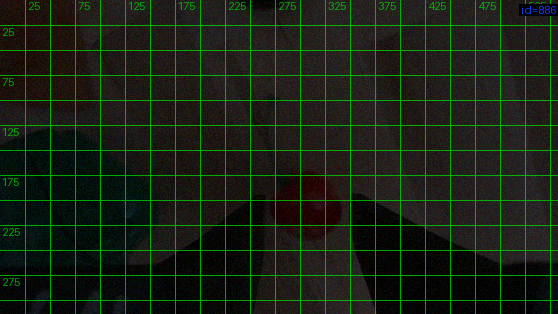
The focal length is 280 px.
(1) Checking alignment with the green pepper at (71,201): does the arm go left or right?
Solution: Left.
